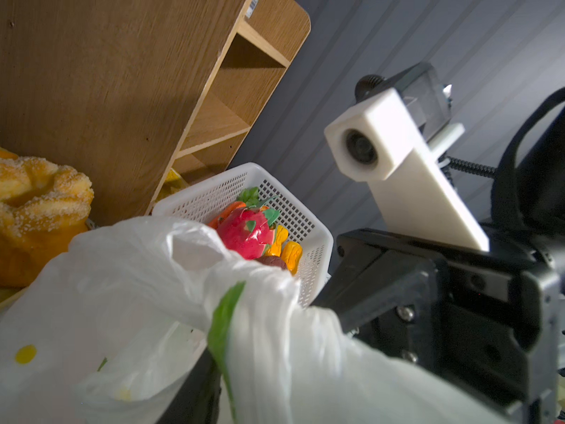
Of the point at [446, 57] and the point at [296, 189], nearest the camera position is the point at [446, 57].
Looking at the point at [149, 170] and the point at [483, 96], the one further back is the point at [483, 96].
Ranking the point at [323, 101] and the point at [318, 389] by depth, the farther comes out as the point at [323, 101].
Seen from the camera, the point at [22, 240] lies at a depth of 20.6 cm.
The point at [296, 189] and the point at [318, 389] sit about 60.3 cm from each other.
